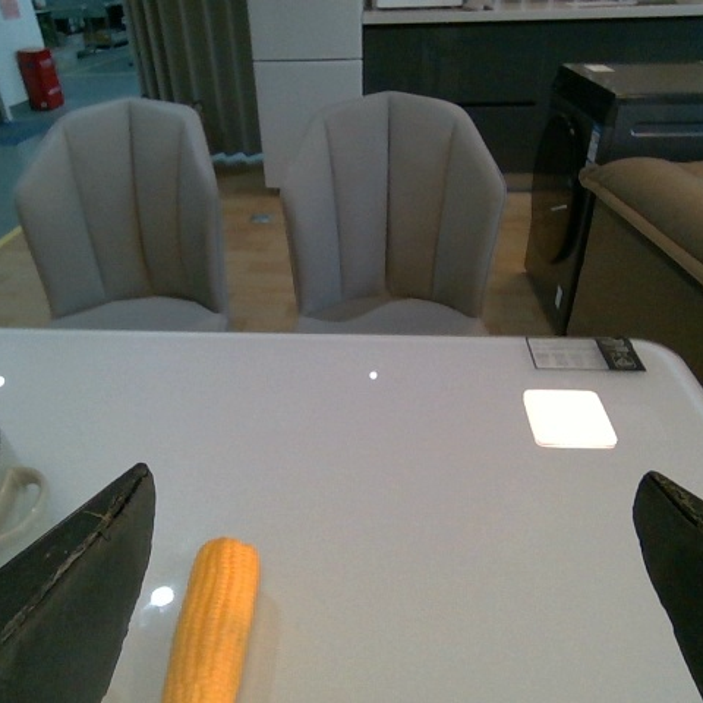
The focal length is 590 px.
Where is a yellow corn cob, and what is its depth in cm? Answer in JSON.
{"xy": [211, 623], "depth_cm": 38.8}
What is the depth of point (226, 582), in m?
0.41
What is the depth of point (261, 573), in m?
0.48
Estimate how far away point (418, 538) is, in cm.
52.1
